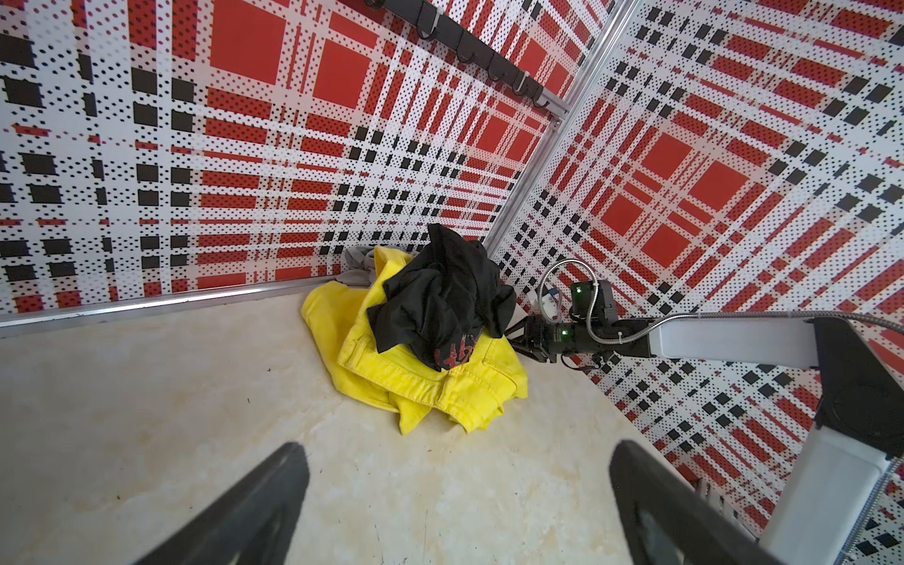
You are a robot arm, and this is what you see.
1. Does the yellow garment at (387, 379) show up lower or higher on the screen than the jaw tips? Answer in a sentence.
In the photo, the yellow garment at (387, 379) appears higher than the jaw tips.
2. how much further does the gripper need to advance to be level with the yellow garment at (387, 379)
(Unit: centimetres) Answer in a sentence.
Along where the gripper points, the separation between its tips and the yellow garment at (387, 379) is 29.7 cm.
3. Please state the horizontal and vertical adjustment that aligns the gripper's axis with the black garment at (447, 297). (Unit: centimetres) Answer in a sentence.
The sideways and vertical offset from the gripper's axis to the black garment at (447, 297) is 0.9 cm left and 16.3 cm down.
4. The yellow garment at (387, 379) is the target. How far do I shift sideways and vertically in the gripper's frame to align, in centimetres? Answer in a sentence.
To line the gripper up with the yellow garment at (387, 379) in its own frame, it should move 9.7 cm left and 24.7 cm down.
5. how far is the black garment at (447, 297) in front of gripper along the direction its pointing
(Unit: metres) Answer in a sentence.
Depth-wise, along the approach, the black garment at (447, 297) lies in front of the fingers by 0.379 m.
